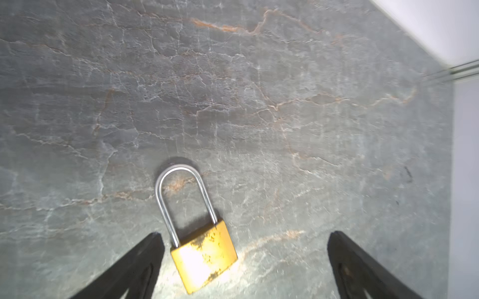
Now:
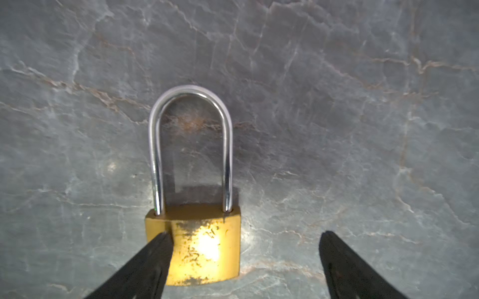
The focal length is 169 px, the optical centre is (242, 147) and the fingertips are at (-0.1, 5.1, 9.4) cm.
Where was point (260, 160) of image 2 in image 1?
[222, 186]
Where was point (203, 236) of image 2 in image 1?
[207, 243]
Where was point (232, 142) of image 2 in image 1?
[203, 184]
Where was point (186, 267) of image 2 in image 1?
[206, 268]
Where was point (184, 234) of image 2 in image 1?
[197, 248]
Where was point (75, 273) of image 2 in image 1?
out of view
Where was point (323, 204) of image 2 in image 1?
[265, 192]
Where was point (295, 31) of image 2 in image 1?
[212, 118]
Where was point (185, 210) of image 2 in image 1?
[191, 235]
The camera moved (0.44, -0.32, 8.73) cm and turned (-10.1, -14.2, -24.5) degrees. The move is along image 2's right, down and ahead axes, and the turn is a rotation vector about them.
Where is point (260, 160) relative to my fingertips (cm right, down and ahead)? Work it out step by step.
Match in image 1: (222, 186)
Lens distortion: small
Without the rotation = (222, 186) rotated by (10.1, 14.2, 24.5) degrees = (255, 153)
Parallax in y = 153 − 160 = -7 px, too small to triangulate
Estimated depth ≈ 11.1 cm
Right of the camera = (x − centre x) × depth ÷ focal length = (260 − 242) × 11.1 ÷ 169 = 1.2 cm
Down from the camera = (y − centre y) × depth ÷ focal length = (160 − 147) × 11.1 ÷ 169 = 0.9 cm
From the fingertips = (right, down, depth) − fingertips = (1.2, 0.9, 11.1) − (-0.1, 5.1, 9.4) = (1.3, -4.2, 1.7) cm
Between the fingers? no
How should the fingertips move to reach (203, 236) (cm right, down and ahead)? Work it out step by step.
Match in image 1: (207, 243)
Lens distortion: small
Without the rotation = (207, 243) rotated by (10.1, 14.2, 24.5) degrees = (223, 193)
Parallax in y = 193 − 236 = -43 px
Pixels from centre = 193 − 147 = 46 px
Depth = (focal length × move down − pixels from centre × move ahead) ÷ parallax = (169 × (-0.32) − 46 × 8.73) ÷ (-43) = (-54.08 − 401.58) ÷ (-43) = -455.66 ÷ (-43) = 10.6 cm
Right of the camera ≈ -2.5 cm
Down from the camera ≈ 5.2 cm
From the fingertips = (right, down, depth) − fingertips = (-2.5, 5.2, 10.6) − (-0.1, 5.1, 9.4) = (-2.4, 0.1, 1.2) cm
Between the fingers? maybe
